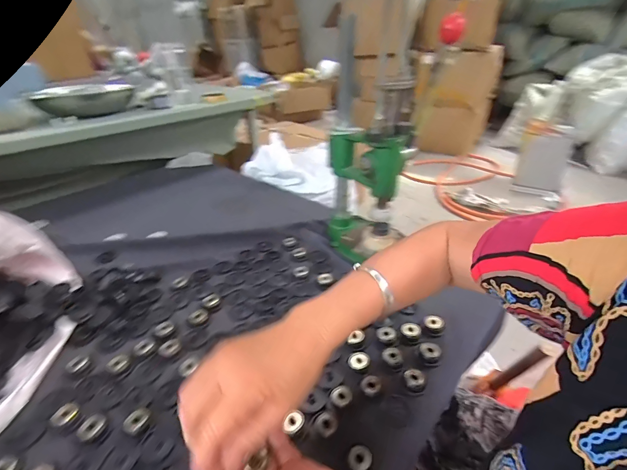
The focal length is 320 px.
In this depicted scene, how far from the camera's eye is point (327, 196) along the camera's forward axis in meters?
0.890

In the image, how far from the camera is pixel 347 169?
57.5 centimetres

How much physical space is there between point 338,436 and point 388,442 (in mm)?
51

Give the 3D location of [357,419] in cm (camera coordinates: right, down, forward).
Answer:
(4.8, 19.8, 34.7)

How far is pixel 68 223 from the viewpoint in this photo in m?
0.847

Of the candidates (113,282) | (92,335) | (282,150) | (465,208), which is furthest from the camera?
(465,208)

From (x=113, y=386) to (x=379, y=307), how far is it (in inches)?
13.01

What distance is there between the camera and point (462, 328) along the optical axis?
47.3cm

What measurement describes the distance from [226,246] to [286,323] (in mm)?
392

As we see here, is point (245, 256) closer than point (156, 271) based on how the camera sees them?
No

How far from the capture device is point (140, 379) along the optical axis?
0.399m

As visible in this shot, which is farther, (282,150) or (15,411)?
(282,150)

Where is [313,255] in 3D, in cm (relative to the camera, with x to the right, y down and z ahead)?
(-0.1, 3.9, 60.7)

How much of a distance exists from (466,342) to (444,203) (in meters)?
1.533

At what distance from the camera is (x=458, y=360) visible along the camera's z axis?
1.535 ft

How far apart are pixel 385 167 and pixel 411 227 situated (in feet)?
4.103

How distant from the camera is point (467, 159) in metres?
2.506

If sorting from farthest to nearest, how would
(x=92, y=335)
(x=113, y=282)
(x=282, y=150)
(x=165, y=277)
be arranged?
(x=282, y=150), (x=165, y=277), (x=113, y=282), (x=92, y=335)

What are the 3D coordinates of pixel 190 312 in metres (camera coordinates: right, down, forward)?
(-0.184, 0.116, 0.485)

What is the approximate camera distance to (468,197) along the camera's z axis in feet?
6.259

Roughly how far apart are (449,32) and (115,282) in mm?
623

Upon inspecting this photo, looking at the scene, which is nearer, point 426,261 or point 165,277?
point 426,261

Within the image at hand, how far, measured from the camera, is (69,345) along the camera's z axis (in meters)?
0.442
